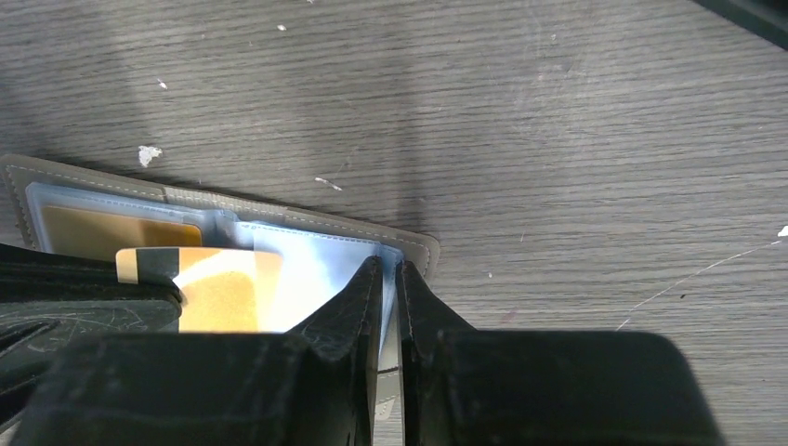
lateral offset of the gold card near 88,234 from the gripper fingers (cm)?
11.4 centimetres left
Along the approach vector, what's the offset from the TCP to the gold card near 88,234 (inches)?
0.4 inches
